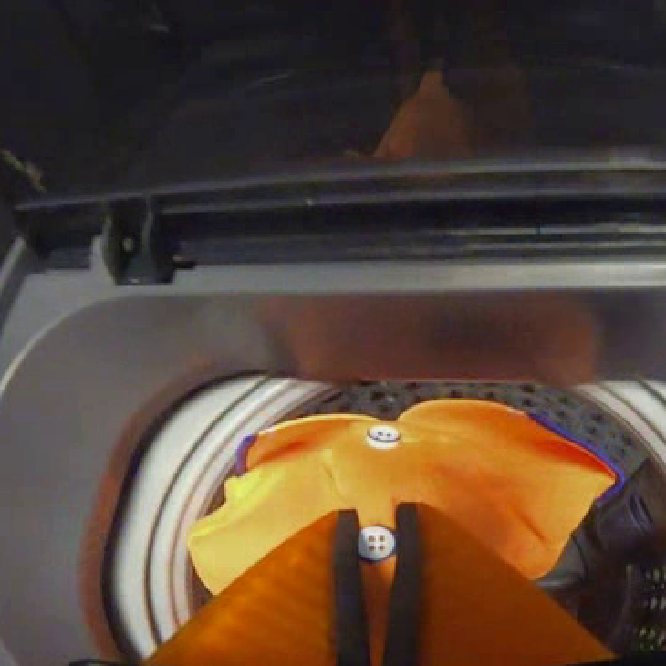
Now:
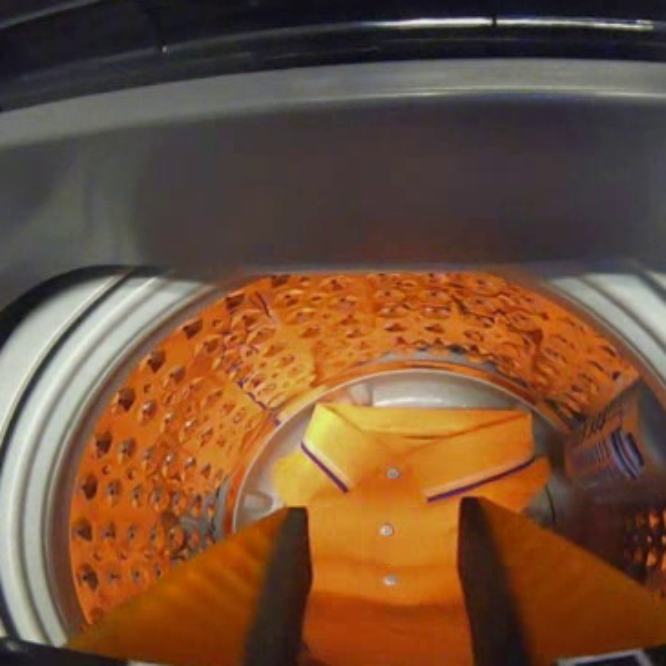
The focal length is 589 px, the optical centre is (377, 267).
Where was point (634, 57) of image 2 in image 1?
[620, 252]
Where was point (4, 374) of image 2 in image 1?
[172, 443]
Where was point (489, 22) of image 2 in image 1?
[547, 235]
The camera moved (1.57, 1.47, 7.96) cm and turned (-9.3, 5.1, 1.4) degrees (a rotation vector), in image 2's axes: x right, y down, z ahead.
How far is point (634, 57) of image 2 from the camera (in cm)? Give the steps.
Same point in image 1: (620, 252)
Lens distortion: too large to triangulate
Depth ≈ 10.7 cm
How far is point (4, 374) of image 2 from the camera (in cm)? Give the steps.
Same point in image 1: (172, 443)
Lens distortion: too large to triangulate
Depth ≈ 17.7 cm
